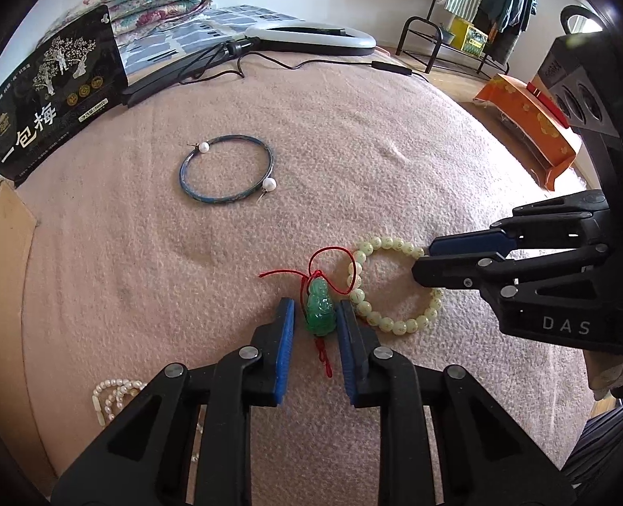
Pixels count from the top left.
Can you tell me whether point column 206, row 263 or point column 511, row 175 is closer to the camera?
Point column 206, row 263.
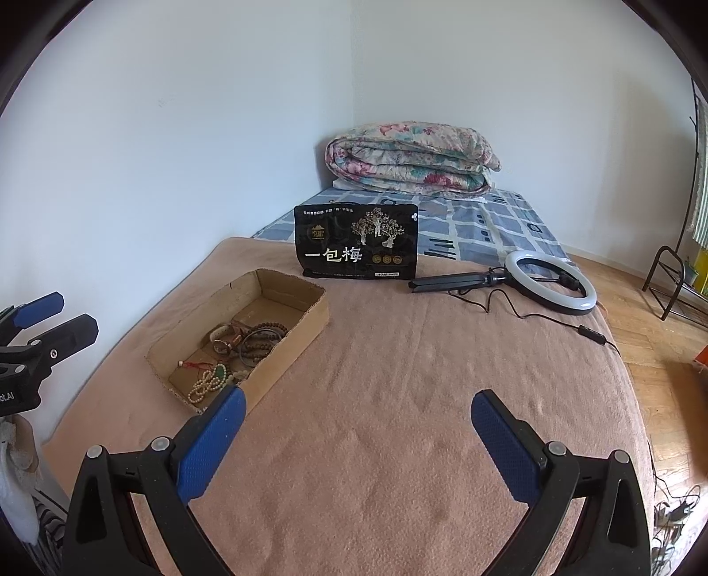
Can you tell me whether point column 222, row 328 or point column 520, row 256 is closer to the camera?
Point column 222, row 328.
